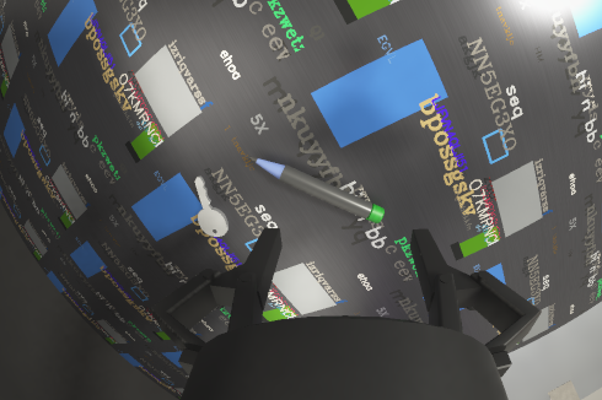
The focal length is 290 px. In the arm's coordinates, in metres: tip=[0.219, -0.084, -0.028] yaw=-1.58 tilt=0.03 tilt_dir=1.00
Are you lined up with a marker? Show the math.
Marker: pixel (322, 190)
Where the gripper would land: (349, 179)
Offset right in the picture: about -0.016 m
Offset up in the picture: about -0.004 m
Picture right, in the arm's axes = (cos(yaw), sin(yaw)) = (cos(-1.58), sin(-1.58)) = (-0.009, -1.000)
Picture up, in the arm's axes = (-sin(yaw), cos(yaw)) = (1.000, -0.009)
Move = offset right * picture right + offset up * picture up = -0.016 * (-0.009, -1.000) + (-0.004) * (1.000, -0.009) = (-0.004, 0.016) m
Target = tip + move = (0.219, -0.084) + (-0.004, 0.016) = (0.215, -0.068) m
Length of the move = sqrt((-0.004)^2 + 0.016^2) = 0.016 m
Lined up (within 0.02 m)? 0.016 < 0.02, so yes
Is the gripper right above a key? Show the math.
Key: pixel (210, 214)
Where the gripper would land: (349, 179)
Offset right in the picture: about -0.103 m
Offset up in the picture: about -0.030 m
Picture right, in the arm's axes = (cos(yaw), sin(yaw)) = (cos(-1.58), sin(-1.58)) = (-0.009, -1.000)
Picture up, in the arm's axes = (-sin(yaw), cos(yaw)) = (1.000, -0.009)
Move = offset right * picture right + offset up * picture up = -0.103 * (-0.009, -1.000) + (-0.030) * (1.000, -0.009) = (-0.029, 0.103) m
Target = tip + move = (0.219, -0.084) + (-0.029, 0.103) = (0.190, 0.019) m
Length of the move = sqrt((-0.029)^2 + 0.103^2) = 0.107 m
Lined up (within 0.02 m)? 0.107 >= 0.02, so no
